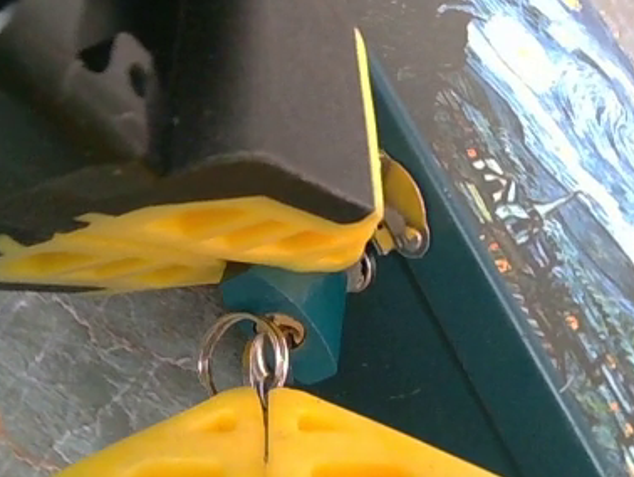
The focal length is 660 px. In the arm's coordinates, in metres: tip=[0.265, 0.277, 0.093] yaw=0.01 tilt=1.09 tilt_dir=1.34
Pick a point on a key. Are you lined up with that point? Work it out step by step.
Key: at (296, 313)
Spot straight below the gripper: (272, 422)
Offset right in the picture ≈ 0.003 m
Offset up in the picture ≈ 0.017 m
Picture right, in the arm's axes = (cos(yaw), sin(yaw)) = (cos(0.01), sin(0.01)) = (1.000, 0.010)
Picture up, in the arm's axes = (-sin(yaw), cos(yaw)) = (-0.010, 1.000)
Move = offset right * picture right + offset up * picture up = 0.003 * (1.000, 0.010) + 0.017 * (-0.010, 1.000) = (0.003, 0.017) m
New position = tip + move = (0.265, 0.277) + (0.003, 0.017) = (0.268, 0.294) m
Distance to move = sqrt(0.003^2 + 0.017^2) = 0.017 m
Lined up (within 0.02 m)? 0.017 < 0.02, so yes
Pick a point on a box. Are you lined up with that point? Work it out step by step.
Box: at (566, 200)
Spot straight below the gripper: (272, 422)
Offset right in the picture ≈ 0.073 m
Offset up in the picture ≈ 0.054 m
Picture right, in the arm's axes = (cos(yaw), sin(yaw)) = (cos(0.01), sin(0.01)) = (1.000, 0.010)
Picture up, in the arm's axes = (-sin(yaw), cos(yaw)) = (-0.010, 1.000)
Move = offset right * picture right + offset up * picture up = 0.073 * (1.000, 0.010) + 0.054 * (-0.010, 1.000) = (0.072, 0.055) m
New position = tip + move = (0.265, 0.277) + (0.072, 0.055) = (0.337, 0.332) m
Distance to move = sqrt(0.072^2 + 0.055^2) = 0.091 m
Lined up (within 0.02 m)? 0.091 >= 0.02, so no
